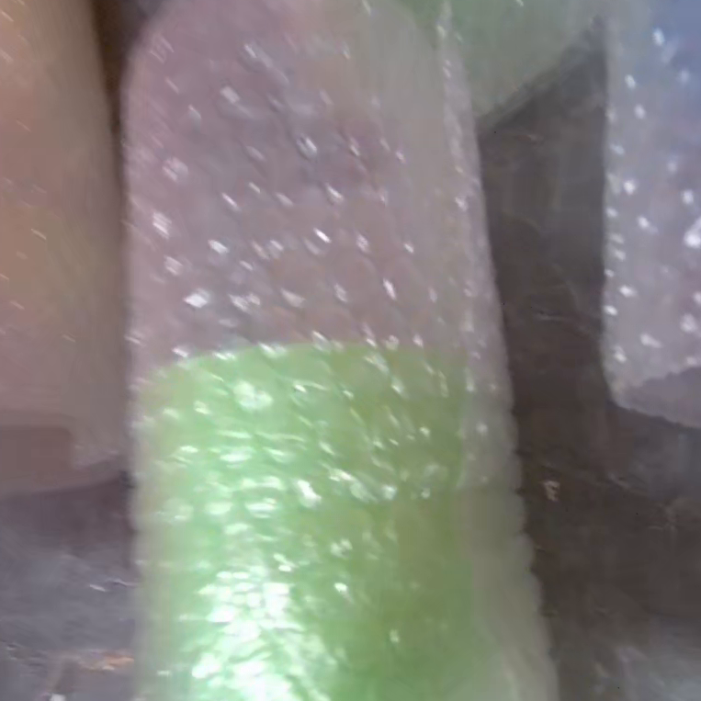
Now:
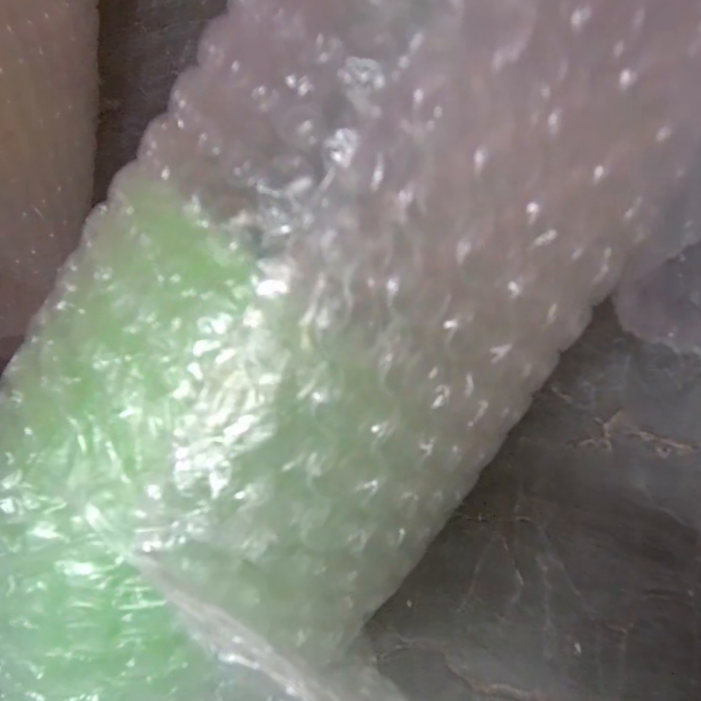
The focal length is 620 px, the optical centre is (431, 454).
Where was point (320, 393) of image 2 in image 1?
moved
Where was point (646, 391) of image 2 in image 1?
out of view
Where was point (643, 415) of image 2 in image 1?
out of view
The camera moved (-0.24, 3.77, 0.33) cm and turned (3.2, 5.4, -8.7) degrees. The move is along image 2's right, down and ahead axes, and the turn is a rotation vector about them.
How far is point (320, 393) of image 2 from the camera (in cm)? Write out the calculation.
Same point in image 1: it moved, so can't triangulate
Depth by eye ≈ 9.6 cm
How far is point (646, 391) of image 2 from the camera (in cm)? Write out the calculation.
Same point in image 1: out of view, so can't triangulate
Depth by eye ≈ 15.9 cm
